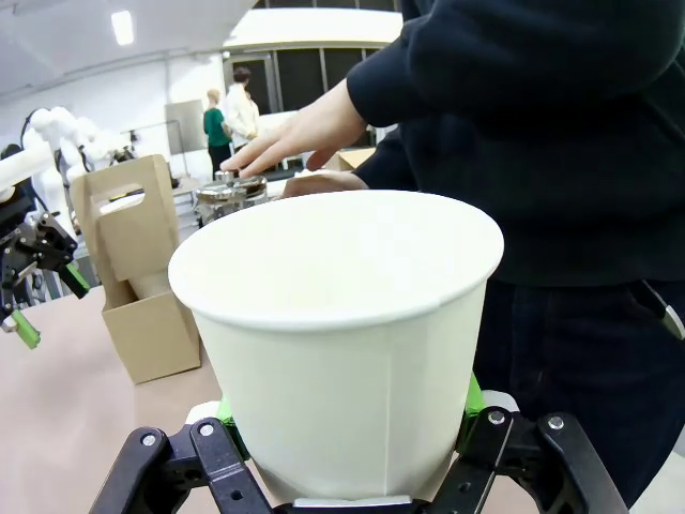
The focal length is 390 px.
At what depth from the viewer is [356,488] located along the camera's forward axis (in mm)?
83

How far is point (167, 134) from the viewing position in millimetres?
5402

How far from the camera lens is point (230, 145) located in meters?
4.050

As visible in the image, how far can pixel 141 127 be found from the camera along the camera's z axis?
5.217 m

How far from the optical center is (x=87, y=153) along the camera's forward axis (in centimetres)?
172.3

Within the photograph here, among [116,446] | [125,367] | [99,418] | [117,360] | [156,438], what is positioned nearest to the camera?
[156,438]

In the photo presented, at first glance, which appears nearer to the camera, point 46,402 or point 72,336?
point 46,402

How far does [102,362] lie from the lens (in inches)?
16.41

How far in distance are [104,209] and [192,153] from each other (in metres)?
5.890

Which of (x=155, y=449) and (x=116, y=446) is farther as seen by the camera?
(x=116, y=446)

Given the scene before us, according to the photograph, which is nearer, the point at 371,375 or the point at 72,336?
the point at 371,375

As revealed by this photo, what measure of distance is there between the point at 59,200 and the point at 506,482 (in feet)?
7.109

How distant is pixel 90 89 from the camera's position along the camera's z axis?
4.675 metres

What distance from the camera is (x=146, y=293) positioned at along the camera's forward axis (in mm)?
454

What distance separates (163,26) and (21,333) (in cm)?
483.9

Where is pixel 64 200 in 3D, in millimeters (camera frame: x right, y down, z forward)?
(-1479, -348, 1688)

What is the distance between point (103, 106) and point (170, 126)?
118.5cm

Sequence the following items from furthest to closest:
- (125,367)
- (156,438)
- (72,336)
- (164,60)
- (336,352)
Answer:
(164,60), (72,336), (125,367), (156,438), (336,352)

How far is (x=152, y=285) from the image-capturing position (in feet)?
1.470

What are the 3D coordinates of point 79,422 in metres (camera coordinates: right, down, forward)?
(-0.269, 0.159, 0.313)

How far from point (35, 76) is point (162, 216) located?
19.325 ft

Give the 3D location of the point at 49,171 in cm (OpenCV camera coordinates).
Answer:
(-149.0, -48.0, 154.8)

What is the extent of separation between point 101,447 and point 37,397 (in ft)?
0.517
